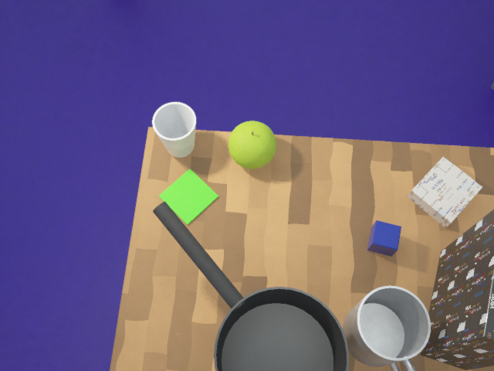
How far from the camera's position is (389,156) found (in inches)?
34.49

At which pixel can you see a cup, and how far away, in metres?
[176,127], 0.873 metres

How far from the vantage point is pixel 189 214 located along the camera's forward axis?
2.732ft

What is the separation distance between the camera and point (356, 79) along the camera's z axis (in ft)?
6.41

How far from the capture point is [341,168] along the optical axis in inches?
34.17

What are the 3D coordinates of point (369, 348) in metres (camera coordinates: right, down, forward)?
(0.151, 0.200, 0.651)

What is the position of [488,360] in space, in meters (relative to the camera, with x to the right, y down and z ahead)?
(0.295, 0.213, 0.645)

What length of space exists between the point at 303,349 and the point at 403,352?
5.41 inches

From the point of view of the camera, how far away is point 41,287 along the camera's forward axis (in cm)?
165.6

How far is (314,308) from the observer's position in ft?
2.39

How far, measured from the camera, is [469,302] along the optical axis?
2.044 ft

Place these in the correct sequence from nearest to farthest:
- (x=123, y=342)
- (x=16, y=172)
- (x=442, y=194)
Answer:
(x=123, y=342)
(x=442, y=194)
(x=16, y=172)

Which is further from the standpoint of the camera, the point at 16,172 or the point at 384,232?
the point at 16,172

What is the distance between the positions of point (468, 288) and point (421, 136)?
4.275 feet

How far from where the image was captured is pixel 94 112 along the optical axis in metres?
1.90

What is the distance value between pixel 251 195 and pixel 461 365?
0.39 meters

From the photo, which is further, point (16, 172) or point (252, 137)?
point (16, 172)

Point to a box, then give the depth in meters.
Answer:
(444, 192), 0.822 meters

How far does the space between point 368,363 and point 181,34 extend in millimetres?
1596
